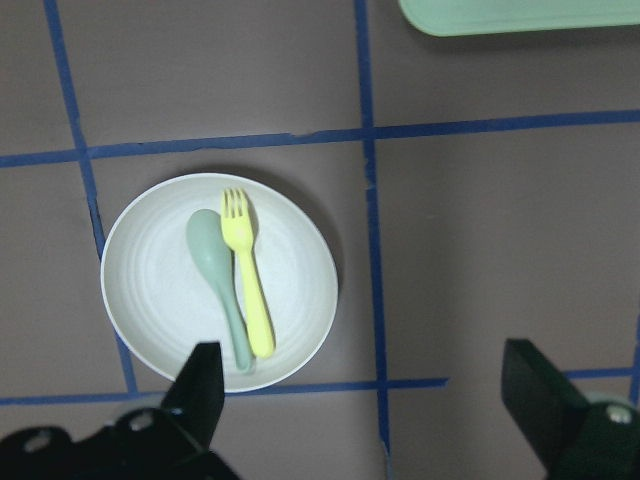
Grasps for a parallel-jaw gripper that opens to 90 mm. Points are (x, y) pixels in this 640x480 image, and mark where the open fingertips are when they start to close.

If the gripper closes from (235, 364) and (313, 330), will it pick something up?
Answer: No

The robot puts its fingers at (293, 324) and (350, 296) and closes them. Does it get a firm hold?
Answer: No

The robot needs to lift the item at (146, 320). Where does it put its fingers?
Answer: [[180, 271], [277, 254]]

